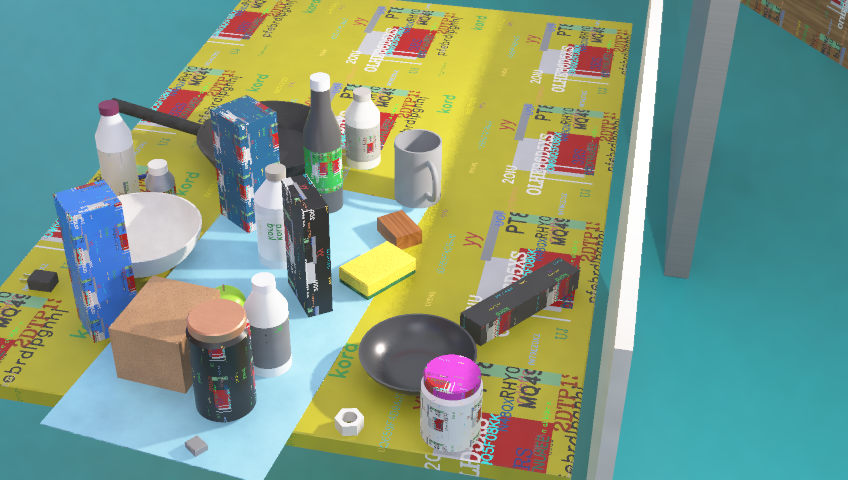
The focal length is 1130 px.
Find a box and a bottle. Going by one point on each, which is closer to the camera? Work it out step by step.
Box: at (519, 300), depth ≈ 160.2 cm
Bottle: at (116, 150), depth ≈ 177.8 cm
Comparison: 160.2 < 177.8
Closer to the camera: box
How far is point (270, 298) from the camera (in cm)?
145.7
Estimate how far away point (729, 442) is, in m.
2.514
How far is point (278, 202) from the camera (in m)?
1.647
